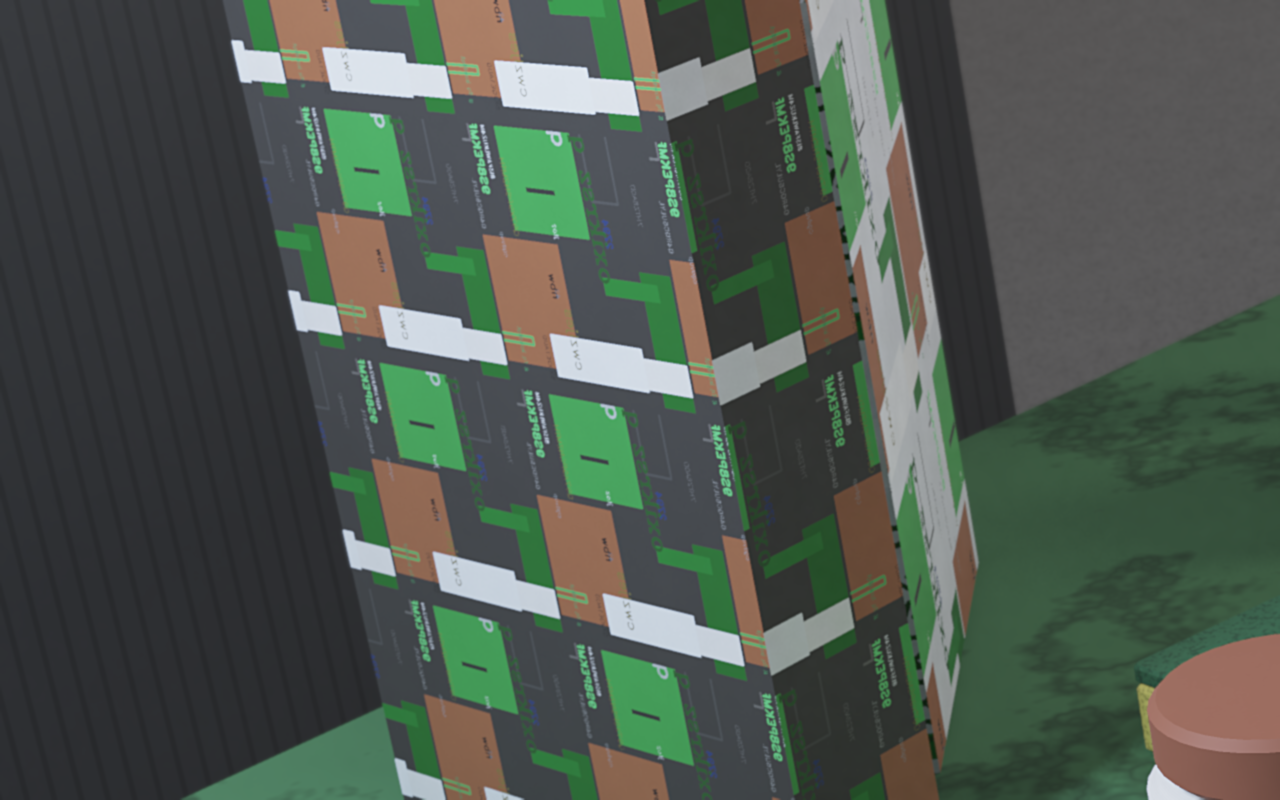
viewer distance to the spot at (350, 380) = 104.0 cm
the spot at (941, 191) range from camera = 157.6 cm
the spot at (325, 614) range from camera = 141.3 cm
distance the spot at (941, 191) to the spot at (1259, 631) = 56.8 cm
measured distance the spot at (325, 614) to the spot at (326, 412) = 36.8 cm
